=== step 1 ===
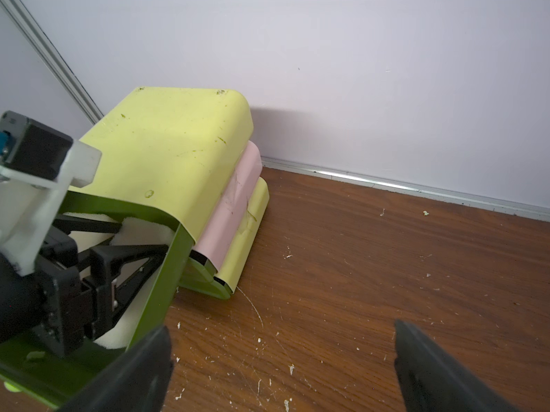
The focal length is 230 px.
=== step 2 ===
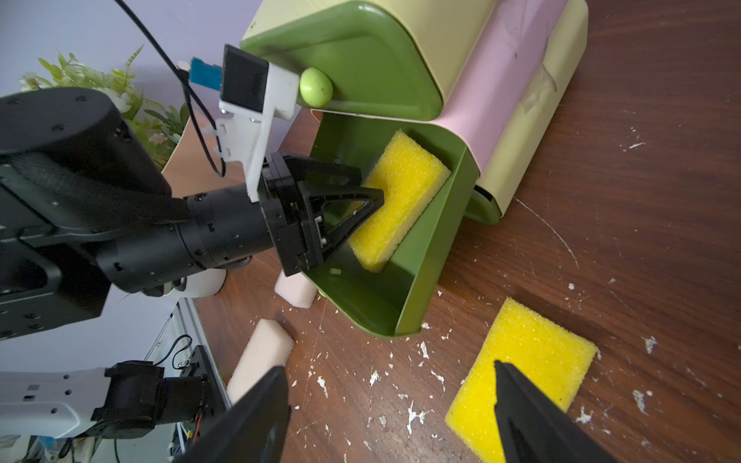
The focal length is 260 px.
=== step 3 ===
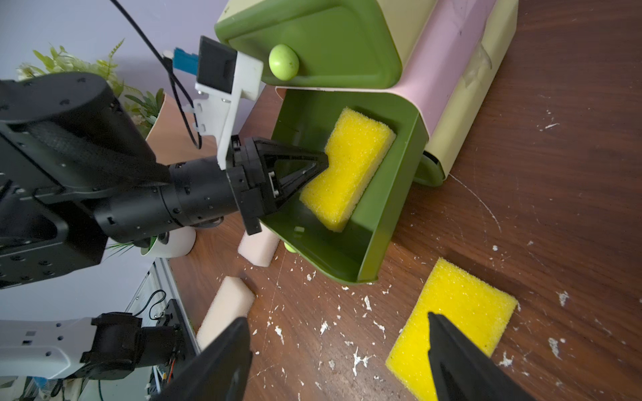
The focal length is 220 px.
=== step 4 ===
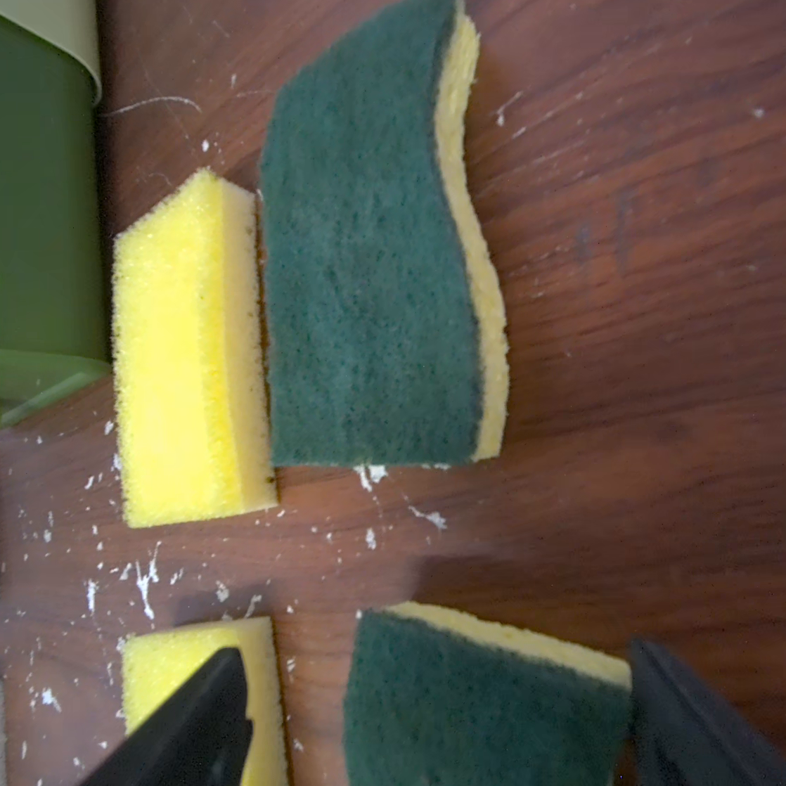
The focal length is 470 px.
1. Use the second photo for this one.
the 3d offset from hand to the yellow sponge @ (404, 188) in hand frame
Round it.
Approximately 2cm to the right, 1cm up and 18cm forward.
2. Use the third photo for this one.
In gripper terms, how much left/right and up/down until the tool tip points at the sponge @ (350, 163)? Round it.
About 2cm to the right and 1cm up.
